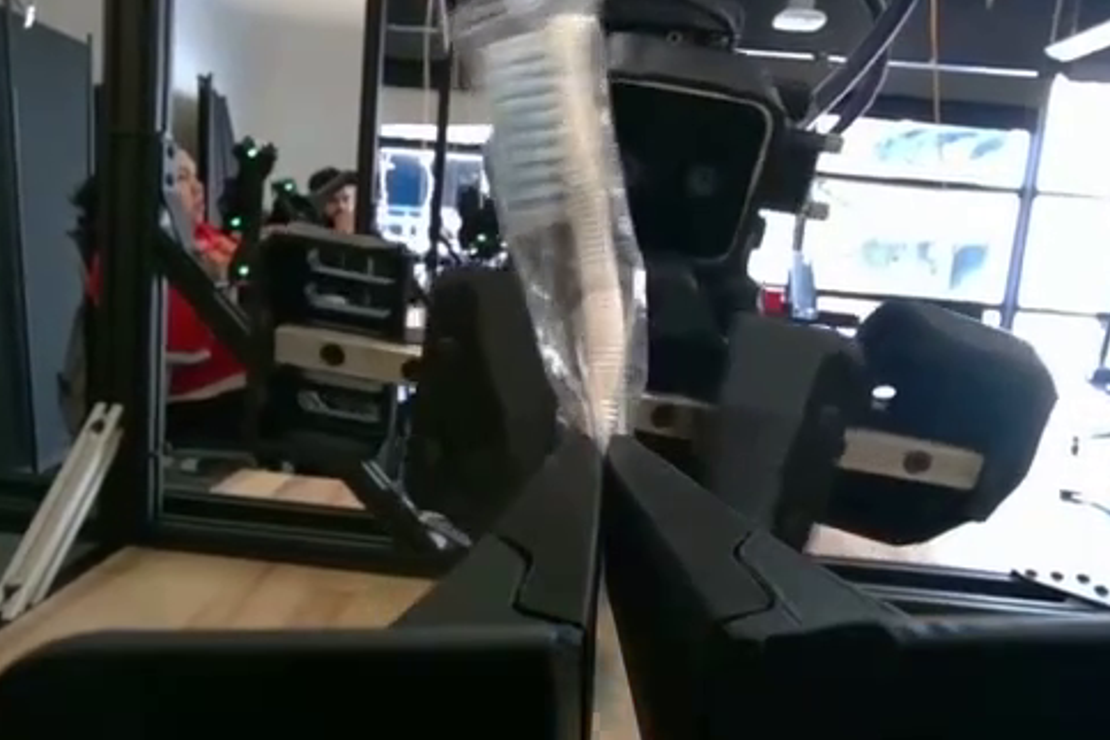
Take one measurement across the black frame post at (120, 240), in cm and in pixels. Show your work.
True span ≈ 4.0 cm
Edges: (98, 240), (155, 241)
Span in the image = √((155 - 98)² + (241 - 240)²) = 57 px
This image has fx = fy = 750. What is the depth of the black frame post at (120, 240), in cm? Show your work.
Depth = focal length × true span / span in the image = 750 × 4.0 / 57 = 52.6 cm
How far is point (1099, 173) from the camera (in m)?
4.09
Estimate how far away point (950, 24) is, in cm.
414.8
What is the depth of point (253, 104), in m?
3.61
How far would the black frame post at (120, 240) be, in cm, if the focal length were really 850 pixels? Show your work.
Depth = focal length × true span / span in the image = 850 × 4.0 / 57 = 59.6 cm
